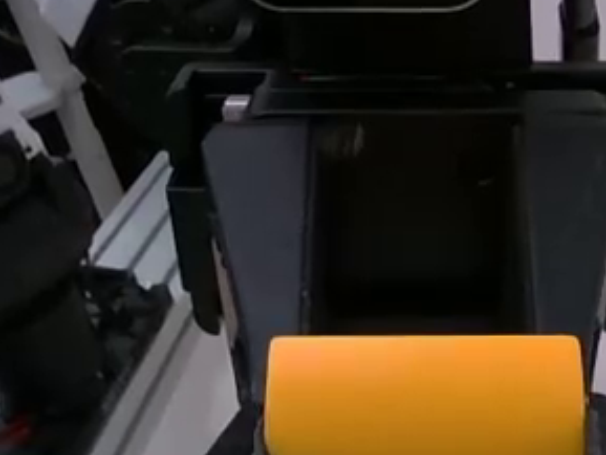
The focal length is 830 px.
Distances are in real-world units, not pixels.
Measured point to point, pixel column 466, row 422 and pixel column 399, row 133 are 0.079 m apart.
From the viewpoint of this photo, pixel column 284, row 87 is 0.160 m away.
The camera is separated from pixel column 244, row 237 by 0.132 m.
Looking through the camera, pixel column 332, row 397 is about 0.082 m away.
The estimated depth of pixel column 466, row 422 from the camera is 0.080 m.
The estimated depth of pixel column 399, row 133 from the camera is 0.150 m.
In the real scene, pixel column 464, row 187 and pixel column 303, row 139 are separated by 0.034 m, point to point.
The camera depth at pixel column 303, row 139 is 0.144 m.
